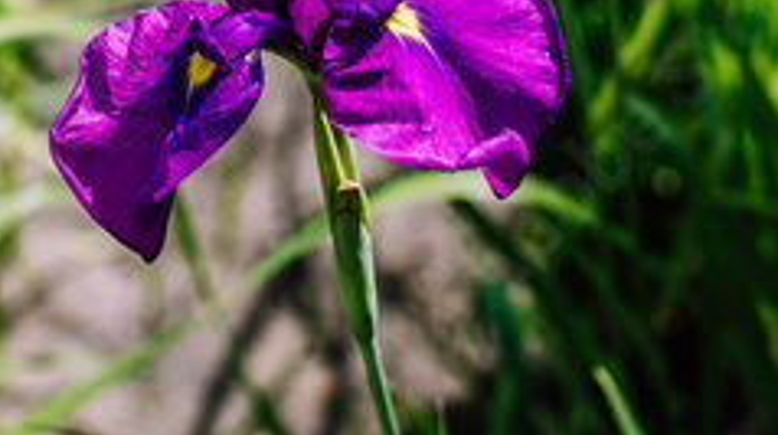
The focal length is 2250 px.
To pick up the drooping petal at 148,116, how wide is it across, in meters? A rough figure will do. 0.04 m
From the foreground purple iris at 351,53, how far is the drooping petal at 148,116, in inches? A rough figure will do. 2 in
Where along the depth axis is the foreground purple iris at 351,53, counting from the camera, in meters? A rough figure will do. 0.54 m
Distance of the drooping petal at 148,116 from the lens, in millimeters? 540 mm
